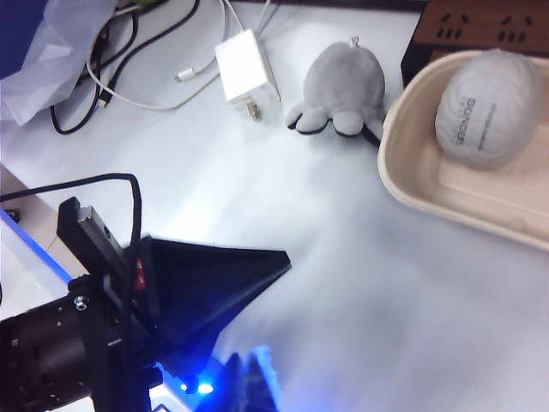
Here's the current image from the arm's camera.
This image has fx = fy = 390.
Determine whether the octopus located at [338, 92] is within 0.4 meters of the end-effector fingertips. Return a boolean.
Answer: true
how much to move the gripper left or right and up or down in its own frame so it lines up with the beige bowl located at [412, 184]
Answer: right 0.101 meters and down 0.054 meters
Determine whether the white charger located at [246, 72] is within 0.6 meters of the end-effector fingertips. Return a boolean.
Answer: true
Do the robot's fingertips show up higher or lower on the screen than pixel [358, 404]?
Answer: higher
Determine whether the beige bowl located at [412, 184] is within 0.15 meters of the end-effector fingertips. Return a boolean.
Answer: false
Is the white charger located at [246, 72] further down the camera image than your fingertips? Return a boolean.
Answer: false
